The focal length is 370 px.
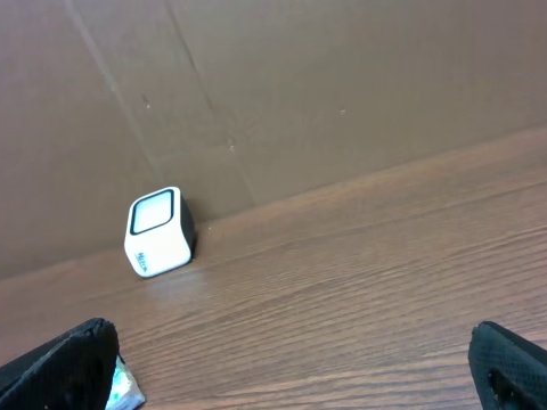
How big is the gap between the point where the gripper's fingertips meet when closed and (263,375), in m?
0.262

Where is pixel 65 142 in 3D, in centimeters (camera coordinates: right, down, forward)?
(-36.1, -10.8, 66.2)

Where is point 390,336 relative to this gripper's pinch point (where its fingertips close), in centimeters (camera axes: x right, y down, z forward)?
(9.6, 8.0, 21.9)

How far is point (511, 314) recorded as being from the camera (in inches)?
11.32

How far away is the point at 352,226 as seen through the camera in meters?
0.495

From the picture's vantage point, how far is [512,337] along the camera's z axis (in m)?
0.077

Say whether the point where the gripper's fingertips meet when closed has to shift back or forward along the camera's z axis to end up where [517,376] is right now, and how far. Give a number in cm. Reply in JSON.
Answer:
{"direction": "back", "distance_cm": 2.3}

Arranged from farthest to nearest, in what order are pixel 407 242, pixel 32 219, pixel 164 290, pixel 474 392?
pixel 32 219 > pixel 164 290 > pixel 407 242 > pixel 474 392

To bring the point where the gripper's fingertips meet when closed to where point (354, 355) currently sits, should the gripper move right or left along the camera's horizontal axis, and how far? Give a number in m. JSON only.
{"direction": "right", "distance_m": 0.064}

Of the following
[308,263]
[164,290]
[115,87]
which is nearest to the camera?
[308,263]

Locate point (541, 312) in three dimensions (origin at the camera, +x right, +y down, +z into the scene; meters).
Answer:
(0.212, 0.085, 0.278)

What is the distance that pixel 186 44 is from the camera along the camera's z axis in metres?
0.561

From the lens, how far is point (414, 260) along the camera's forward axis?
388 millimetres

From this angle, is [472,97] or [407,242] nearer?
[407,242]

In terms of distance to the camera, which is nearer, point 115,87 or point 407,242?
point 407,242

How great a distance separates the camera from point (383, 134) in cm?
58.5

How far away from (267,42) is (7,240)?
66.4 centimetres

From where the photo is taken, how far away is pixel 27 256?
79.7cm

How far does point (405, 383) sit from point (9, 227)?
0.804 meters

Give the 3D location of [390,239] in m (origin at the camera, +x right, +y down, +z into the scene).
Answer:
(0.141, 0.042, 0.436)

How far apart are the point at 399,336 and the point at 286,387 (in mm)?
105

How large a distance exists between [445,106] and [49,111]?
0.645 m

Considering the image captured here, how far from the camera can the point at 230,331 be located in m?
0.396

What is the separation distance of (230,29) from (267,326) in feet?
1.376

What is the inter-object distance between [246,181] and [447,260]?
0.375 metres

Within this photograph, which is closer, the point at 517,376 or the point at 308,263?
the point at 517,376

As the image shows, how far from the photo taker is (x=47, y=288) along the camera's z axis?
68.0 cm
